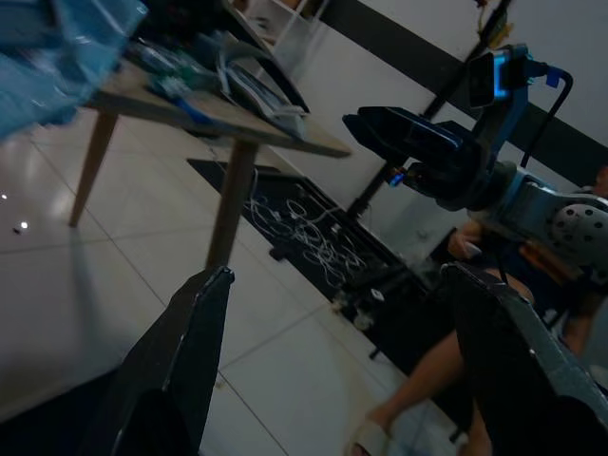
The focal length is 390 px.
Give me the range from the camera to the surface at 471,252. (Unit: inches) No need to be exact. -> The camera is 51 in from the surface at 471,252.
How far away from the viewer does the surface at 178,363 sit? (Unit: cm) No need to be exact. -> It's about 7 cm away.
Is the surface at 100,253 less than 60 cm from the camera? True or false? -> False.
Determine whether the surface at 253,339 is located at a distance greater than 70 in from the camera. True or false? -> False.
